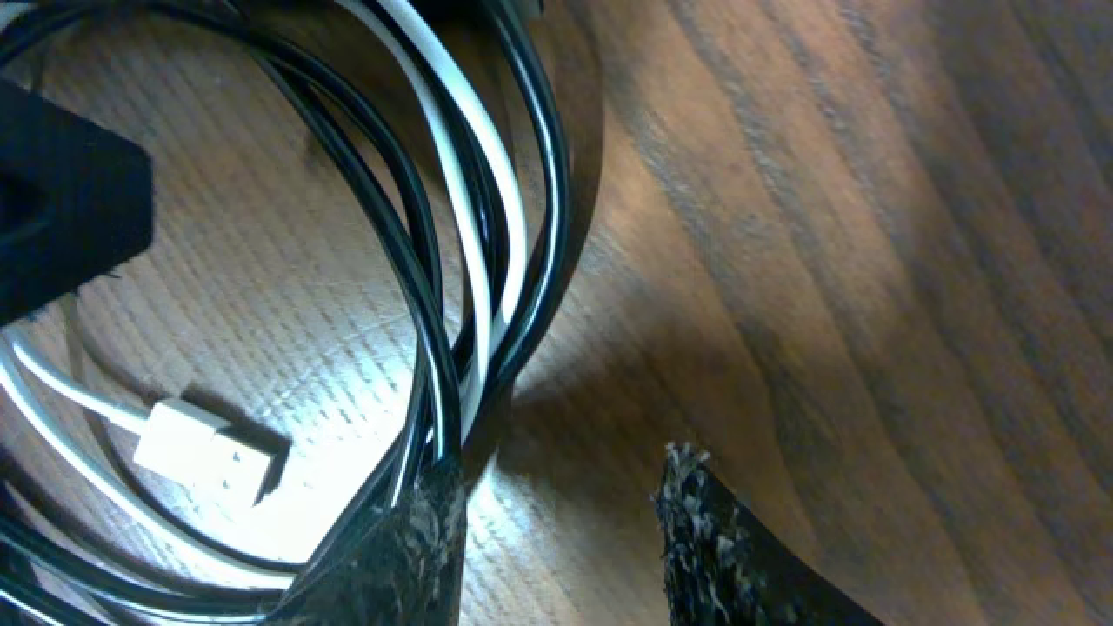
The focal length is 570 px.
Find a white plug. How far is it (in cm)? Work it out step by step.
Location: (186, 451)
Edges: (190, 486), (221, 418)
Apparent span = sqrt((221 - 190)^2 + (486 - 418)^2) = 75 px
Actual span ≈ 1.6 cm
Distance from the camera = focal length * actual span / apparent span = 570 * 1.6 / 75 = 12.2 cm
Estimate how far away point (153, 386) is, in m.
0.12
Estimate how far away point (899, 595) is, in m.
0.10
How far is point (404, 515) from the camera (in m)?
0.08
